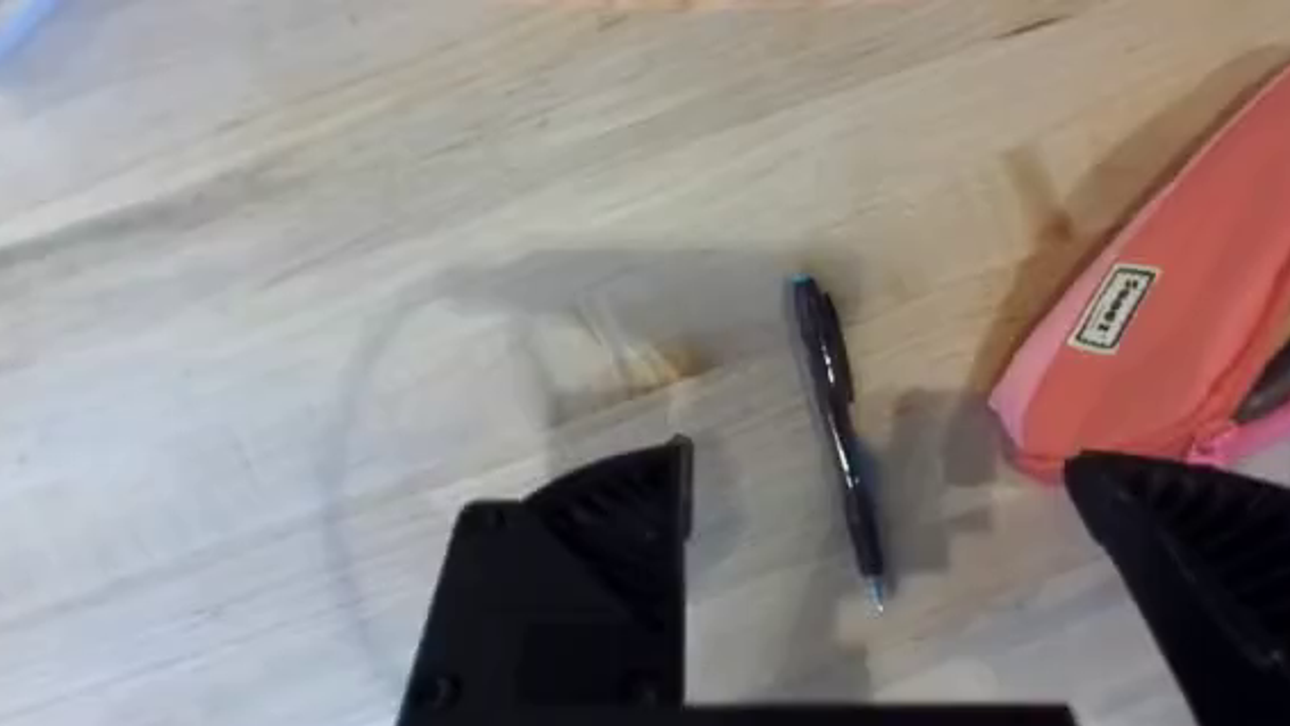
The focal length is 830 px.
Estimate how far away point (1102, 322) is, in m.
0.327
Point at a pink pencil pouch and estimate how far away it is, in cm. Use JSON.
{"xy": [1138, 365], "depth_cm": 30.6}
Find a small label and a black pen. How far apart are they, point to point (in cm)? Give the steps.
Small label: at (1118, 299), depth ~ 32.7 cm
Black pen: at (815, 310), depth ~ 34.3 cm
Gap in the image plane ~ 11.7 cm
Depth gap = 34.3 - 32.7 = 1.6 cm
Distance = sqrt(gap in the image plane**2 + depth gap**2) = sqrt(11.7**2 + 1.6**2) = 11.8 cm
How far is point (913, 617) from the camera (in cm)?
35.8
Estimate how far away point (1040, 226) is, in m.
0.357
